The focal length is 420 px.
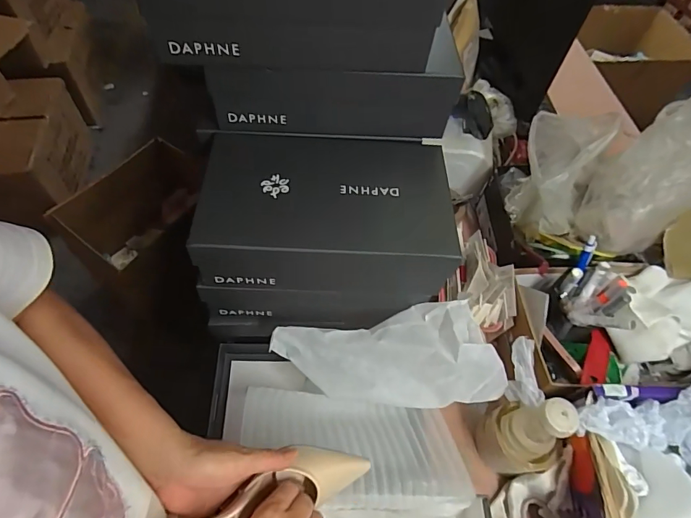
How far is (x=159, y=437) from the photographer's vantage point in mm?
371

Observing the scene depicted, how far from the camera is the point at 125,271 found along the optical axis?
1086mm

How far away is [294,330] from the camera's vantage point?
558mm

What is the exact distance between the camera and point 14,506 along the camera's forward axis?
0.219 m

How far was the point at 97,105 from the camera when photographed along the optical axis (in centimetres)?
183.0

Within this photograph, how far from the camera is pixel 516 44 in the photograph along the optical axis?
98.8cm

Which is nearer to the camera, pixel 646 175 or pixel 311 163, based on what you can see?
pixel 311 163

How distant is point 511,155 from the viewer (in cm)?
96.6

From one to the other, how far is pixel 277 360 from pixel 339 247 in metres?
0.296

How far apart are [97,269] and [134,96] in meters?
1.175

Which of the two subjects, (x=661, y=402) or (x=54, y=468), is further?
(x=661, y=402)

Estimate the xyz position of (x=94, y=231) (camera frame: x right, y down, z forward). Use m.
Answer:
(-0.845, -0.094, 1.395)

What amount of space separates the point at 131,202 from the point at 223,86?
3.585ft

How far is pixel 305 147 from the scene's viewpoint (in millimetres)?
545

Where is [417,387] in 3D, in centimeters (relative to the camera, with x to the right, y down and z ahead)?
(9.5, 17.2, 57.6)

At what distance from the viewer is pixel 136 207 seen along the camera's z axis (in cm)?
141.6

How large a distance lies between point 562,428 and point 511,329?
0.665ft

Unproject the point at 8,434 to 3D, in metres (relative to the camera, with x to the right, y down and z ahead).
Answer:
(-0.180, 0.094, 0.223)

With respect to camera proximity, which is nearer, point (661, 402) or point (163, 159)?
point (661, 402)

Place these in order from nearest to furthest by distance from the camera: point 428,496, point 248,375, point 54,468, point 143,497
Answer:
point 54,468
point 143,497
point 428,496
point 248,375

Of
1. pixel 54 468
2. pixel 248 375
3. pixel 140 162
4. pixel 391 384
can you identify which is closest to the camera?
pixel 54 468

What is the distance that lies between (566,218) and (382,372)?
0.417 m

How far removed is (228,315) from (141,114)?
1.678 meters
